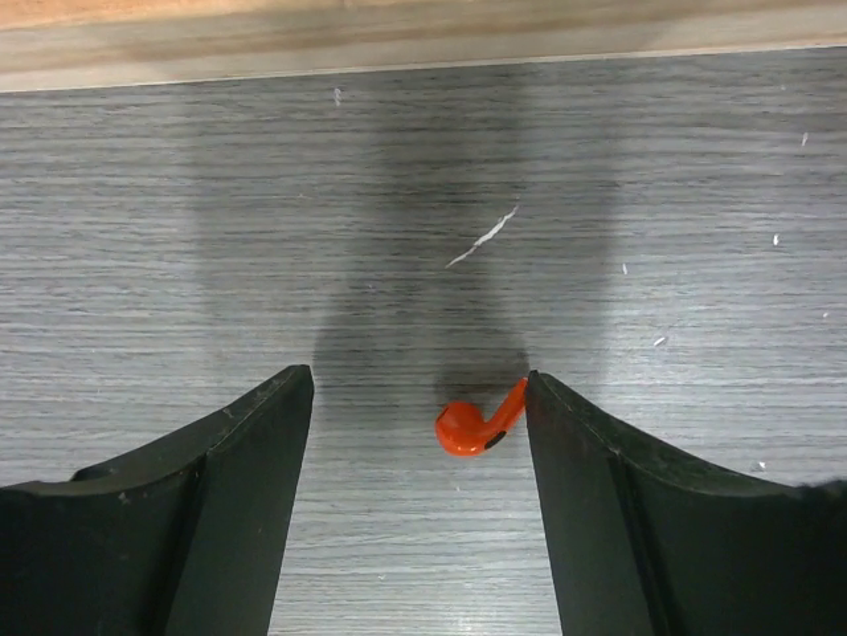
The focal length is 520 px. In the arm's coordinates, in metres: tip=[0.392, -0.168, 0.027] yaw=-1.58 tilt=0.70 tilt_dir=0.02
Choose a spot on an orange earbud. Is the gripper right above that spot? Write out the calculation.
Orange earbud: at (466, 436)
Spot straight below the gripper: (416, 371)
Offset right in the image ≈ 0.015 m
Offset up in the image ≈ -0.017 m
Image right, in the arm's axes = (cos(yaw), sin(yaw)) = (cos(-1.58), sin(-1.58)) = (-0.009, -1.000)
Image up, in the arm's axes = (-sin(yaw), cos(yaw)) = (1.000, -0.009)
Move = offset right · image right + offset up · image up = 0.015 · (-0.009, -1.000) + (-0.017) · (1.000, -0.009) = (-0.017, -0.015) m
New position = tip + move = (0.392, -0.168) + (-0.017, -0.015) = (0.375, -0.183) m
Distance to move = √((-0.017)² + (-0.015)²) = 0.023 m
Lined up (within 0.02 m)? 0.023 ≥ 0.02, so no
